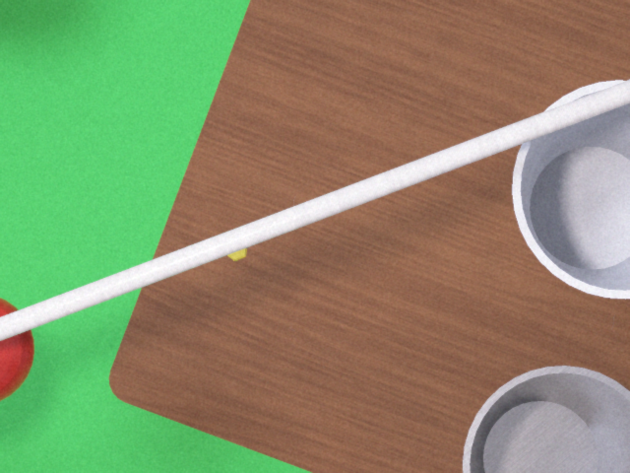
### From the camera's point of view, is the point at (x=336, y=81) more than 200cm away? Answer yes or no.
No.

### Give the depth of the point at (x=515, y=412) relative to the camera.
~89.1cm.

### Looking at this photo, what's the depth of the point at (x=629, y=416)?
~82.3cm.

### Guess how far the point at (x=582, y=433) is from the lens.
~89.0cm.

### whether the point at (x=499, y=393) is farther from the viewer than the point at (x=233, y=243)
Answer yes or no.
Yes.

